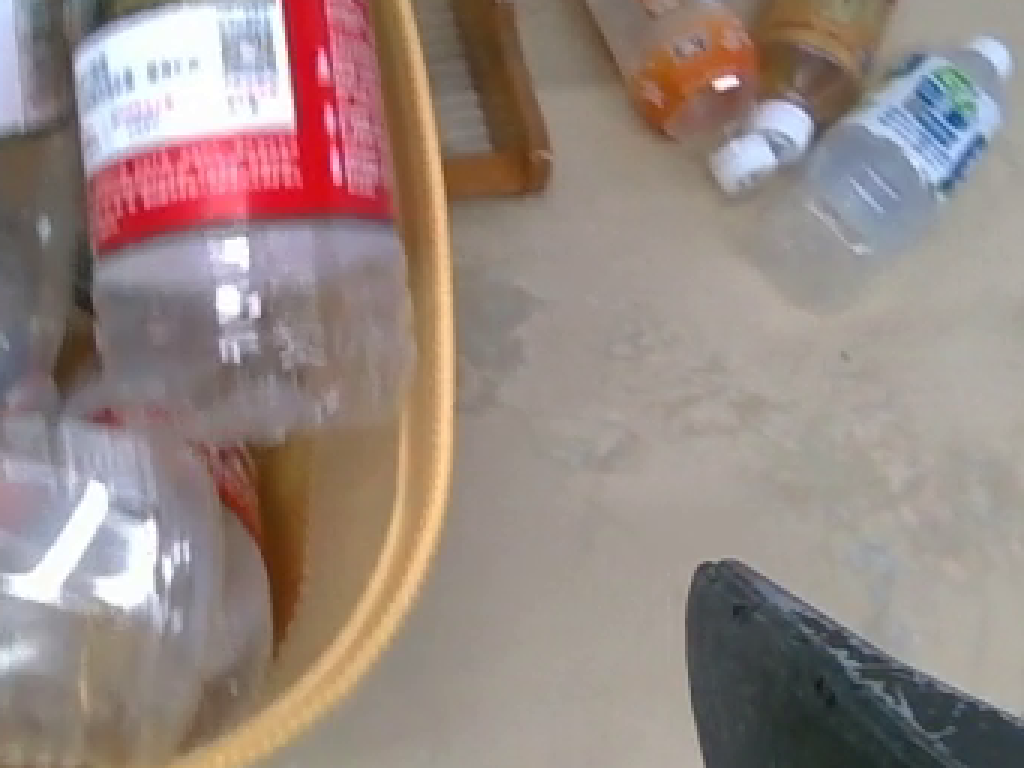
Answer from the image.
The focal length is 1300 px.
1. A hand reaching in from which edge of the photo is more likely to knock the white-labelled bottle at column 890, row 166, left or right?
right
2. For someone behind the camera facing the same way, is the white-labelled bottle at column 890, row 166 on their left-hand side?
no
